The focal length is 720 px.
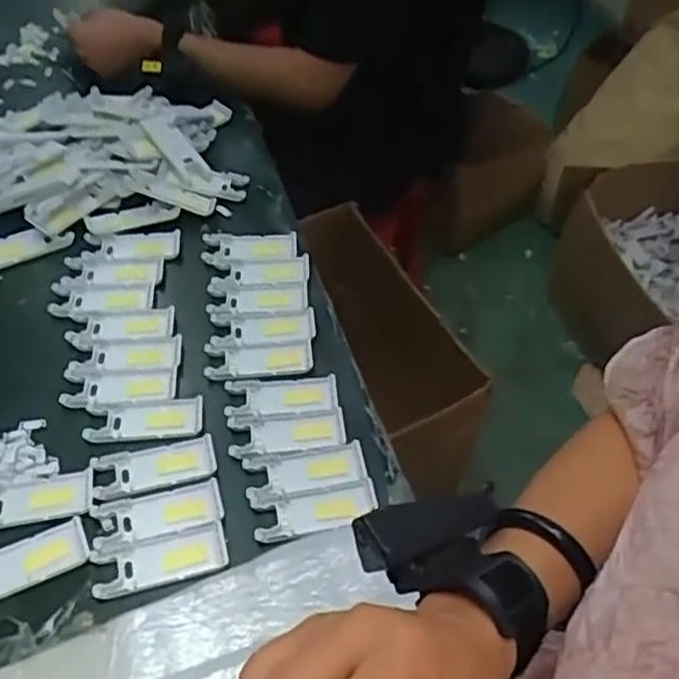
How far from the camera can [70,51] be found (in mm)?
1040

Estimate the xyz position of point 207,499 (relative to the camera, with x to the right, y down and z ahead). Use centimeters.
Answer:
(-11.3, 13.7, 61.1)

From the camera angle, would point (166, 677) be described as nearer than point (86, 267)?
Yes

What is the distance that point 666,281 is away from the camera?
1583mm

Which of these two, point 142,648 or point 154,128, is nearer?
point 142,648

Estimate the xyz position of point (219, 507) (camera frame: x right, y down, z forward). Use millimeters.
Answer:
(-102, 143, 606)

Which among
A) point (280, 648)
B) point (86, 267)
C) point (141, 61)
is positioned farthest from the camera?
point (141, 61)

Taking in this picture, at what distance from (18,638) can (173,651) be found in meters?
0.12

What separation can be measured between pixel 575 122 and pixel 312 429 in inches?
59.37

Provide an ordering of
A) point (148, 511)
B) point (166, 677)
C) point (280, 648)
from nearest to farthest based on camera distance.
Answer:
point (280, 648)
point (166, 677)
point (148, 511)

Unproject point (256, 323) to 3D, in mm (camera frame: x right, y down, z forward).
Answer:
(-86, -16, 743)

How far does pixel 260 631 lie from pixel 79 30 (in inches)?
32.56

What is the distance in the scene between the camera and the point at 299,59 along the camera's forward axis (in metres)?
0.99

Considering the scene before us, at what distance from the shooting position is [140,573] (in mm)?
576

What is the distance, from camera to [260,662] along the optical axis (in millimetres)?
296

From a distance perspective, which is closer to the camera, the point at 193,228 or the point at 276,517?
the point at 276,517

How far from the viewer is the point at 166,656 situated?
0.52 m

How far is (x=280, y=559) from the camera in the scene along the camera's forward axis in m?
0.58

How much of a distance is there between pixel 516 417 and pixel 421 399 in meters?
0.36

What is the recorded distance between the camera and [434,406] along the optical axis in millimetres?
1412

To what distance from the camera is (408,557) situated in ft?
1.12

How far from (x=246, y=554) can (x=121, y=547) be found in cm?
10.1

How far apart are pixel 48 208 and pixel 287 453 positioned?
15.67 inches
